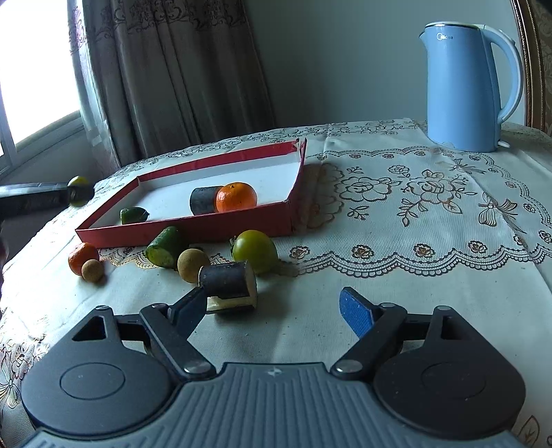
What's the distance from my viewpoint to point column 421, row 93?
Point column 421, row 93 sits about 79.2cm away.
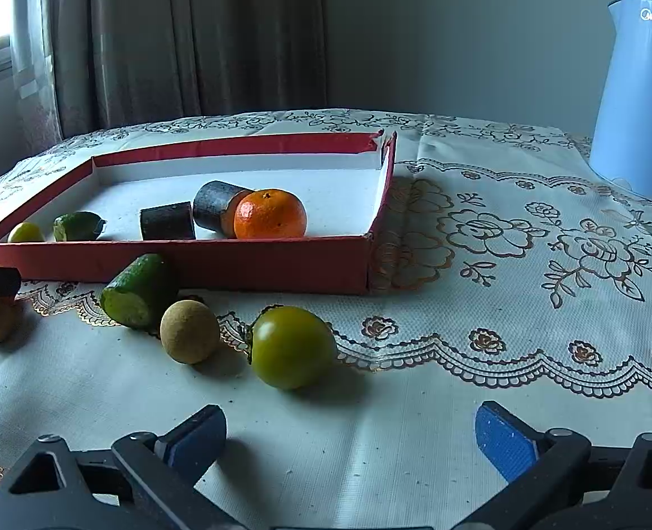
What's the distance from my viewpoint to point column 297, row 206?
Point column 297, row 206 sits about 25.0cm away.
